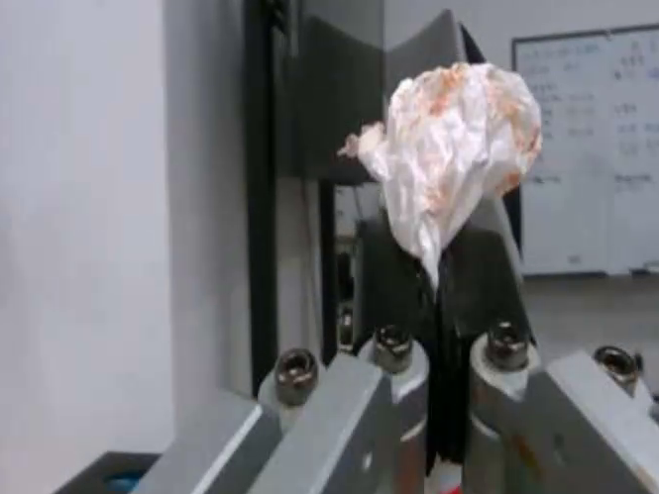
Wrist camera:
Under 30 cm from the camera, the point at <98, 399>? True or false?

False

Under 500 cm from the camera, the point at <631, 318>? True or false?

True

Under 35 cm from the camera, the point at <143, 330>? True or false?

False

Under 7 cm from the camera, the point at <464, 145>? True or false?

False

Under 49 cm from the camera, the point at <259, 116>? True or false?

False

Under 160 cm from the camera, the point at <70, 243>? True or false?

True

